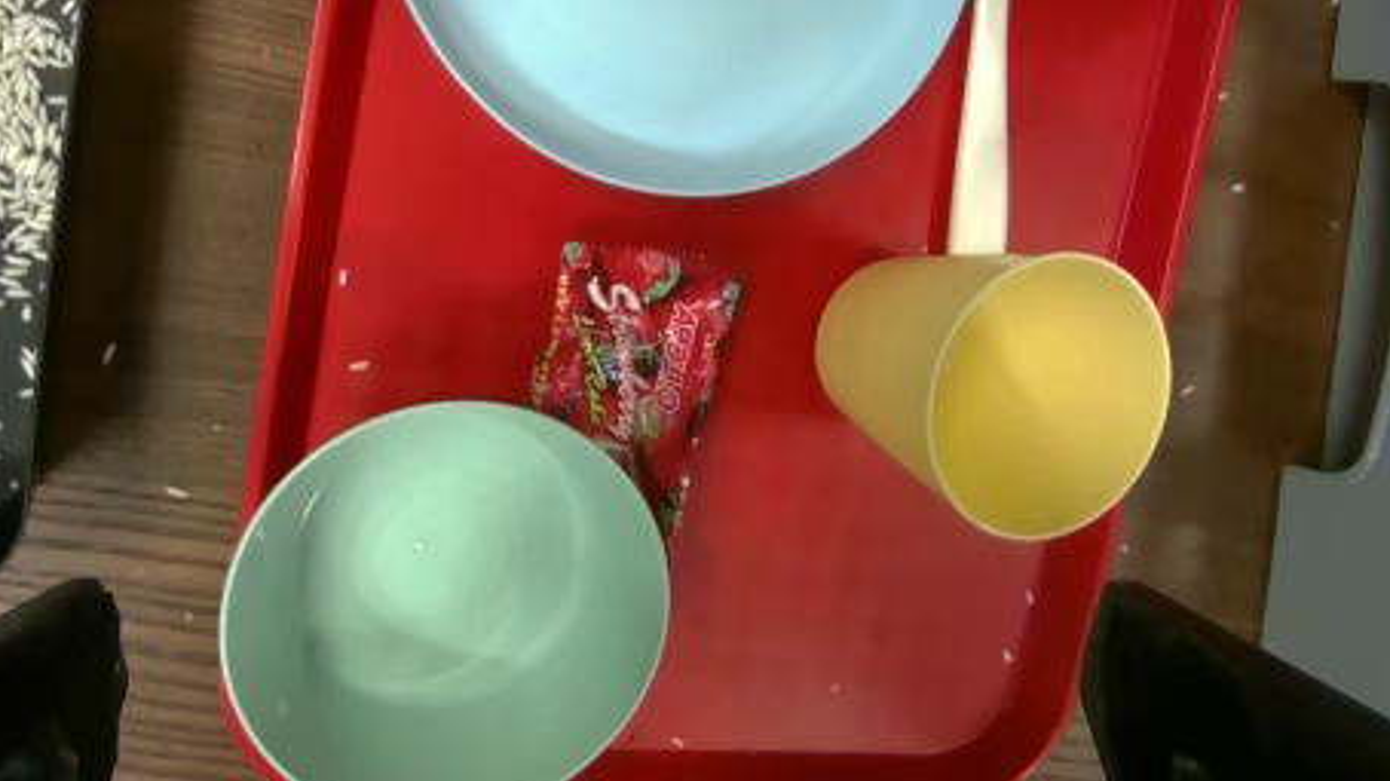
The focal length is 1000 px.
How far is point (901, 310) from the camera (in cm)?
28.3
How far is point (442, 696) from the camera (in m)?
0.306
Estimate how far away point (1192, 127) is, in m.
0.348
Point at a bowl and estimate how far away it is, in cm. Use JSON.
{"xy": [448, 583], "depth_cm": 30.8}
